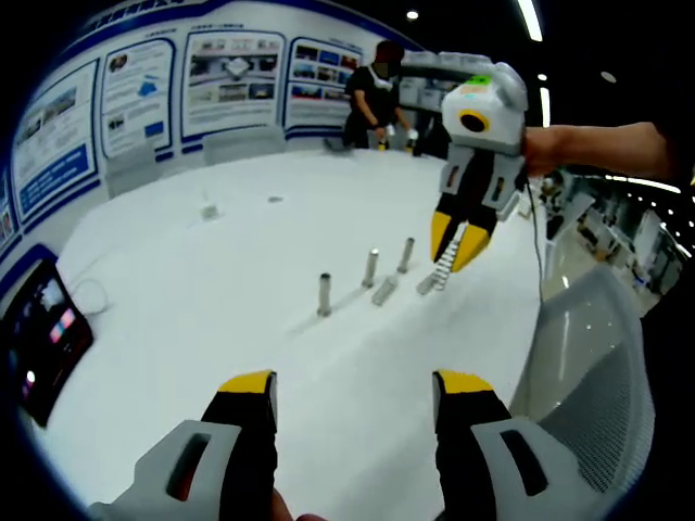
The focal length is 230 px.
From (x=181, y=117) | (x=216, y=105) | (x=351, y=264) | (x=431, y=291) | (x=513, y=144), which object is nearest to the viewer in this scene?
(x=513, y=144)

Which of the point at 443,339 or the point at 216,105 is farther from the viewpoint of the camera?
the point at 216,105

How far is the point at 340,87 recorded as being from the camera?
6.613 feet

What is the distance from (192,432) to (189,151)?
7.166 ft

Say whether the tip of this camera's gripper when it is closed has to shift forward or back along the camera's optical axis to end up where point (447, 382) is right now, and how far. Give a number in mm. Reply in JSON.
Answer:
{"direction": "back", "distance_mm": 29}

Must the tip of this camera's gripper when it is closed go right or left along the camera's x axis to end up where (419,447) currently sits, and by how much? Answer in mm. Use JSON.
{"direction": "right", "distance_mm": 57}

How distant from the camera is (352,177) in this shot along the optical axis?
2.478 feet

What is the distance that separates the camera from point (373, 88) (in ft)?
3.984

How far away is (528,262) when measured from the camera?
0.449 m

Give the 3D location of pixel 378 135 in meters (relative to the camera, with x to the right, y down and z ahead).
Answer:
(0.181, -0.874, 1.358)

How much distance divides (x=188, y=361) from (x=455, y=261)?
0.937 ft

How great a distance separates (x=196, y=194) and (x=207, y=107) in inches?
61.78

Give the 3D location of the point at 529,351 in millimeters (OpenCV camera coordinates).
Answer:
(255, 122, 241)

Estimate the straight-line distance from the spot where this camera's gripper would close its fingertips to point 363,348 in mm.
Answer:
124

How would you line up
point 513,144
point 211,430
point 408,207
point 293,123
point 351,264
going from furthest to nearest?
point 293,123 → point 408,207 → point 351,264 → point 513,144 → point 211,430

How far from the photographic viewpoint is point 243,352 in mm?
210

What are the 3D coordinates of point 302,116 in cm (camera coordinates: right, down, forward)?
(-50.5, -154.4, 198.7)

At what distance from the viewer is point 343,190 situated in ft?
2.043

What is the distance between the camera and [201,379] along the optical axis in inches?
6.82

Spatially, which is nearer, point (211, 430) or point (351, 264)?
point (211, 430)

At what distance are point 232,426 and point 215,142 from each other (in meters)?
1.097

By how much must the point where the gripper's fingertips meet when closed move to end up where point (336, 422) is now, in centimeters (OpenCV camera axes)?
(-1.7, 7.8, 5.2)

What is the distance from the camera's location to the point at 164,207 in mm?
456

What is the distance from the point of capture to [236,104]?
4.835ft

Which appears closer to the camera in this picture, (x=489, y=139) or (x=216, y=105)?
(x=489, y=139)

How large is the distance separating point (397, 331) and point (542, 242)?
2.274 ft

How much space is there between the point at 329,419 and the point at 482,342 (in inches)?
8.27
